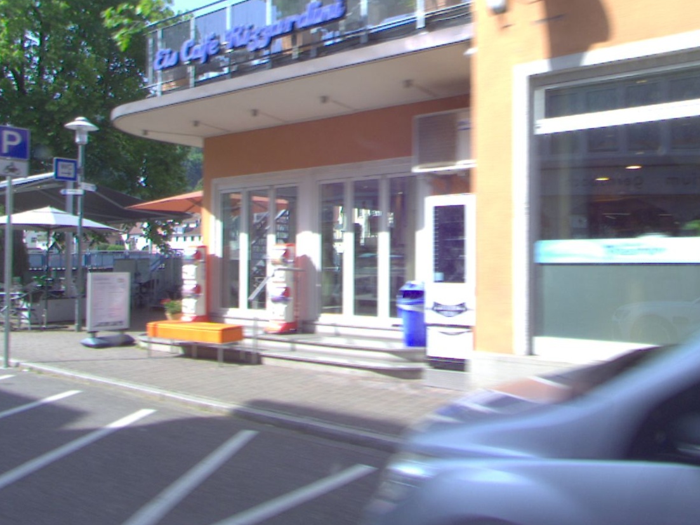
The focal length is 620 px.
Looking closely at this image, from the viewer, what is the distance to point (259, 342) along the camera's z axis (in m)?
9.06

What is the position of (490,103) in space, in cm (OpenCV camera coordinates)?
(136, -148, 586)

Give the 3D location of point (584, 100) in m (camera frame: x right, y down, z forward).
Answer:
(2.54, -1.69, 6.46)

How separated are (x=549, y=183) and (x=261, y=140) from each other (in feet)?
17.9

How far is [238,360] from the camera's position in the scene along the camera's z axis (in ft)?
29.0

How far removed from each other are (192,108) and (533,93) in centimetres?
547

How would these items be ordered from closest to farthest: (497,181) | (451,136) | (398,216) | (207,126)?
(497,181)
(451,136)
(207,126)
(398,216)

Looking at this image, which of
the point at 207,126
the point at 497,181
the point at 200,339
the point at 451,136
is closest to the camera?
the point at 497,181

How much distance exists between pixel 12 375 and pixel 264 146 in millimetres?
4492

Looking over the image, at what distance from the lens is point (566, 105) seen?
5.79m

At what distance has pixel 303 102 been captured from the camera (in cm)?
862

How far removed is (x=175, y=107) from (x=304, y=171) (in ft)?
6.68

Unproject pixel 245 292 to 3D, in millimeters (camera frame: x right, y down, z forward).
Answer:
(-1650, 468, 10315)

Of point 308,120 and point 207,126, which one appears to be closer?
point 308,120

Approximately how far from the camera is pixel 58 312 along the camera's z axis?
51.6 ft

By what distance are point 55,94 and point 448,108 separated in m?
17.2

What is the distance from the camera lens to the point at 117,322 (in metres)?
11.0

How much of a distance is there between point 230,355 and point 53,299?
8491 mm

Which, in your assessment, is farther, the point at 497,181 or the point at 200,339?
the point at 200,339

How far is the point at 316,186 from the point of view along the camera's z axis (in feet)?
30.6

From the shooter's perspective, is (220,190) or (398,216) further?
(398,216)

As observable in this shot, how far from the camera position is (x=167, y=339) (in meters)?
9.98

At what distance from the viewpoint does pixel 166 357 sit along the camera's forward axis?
30.5ft
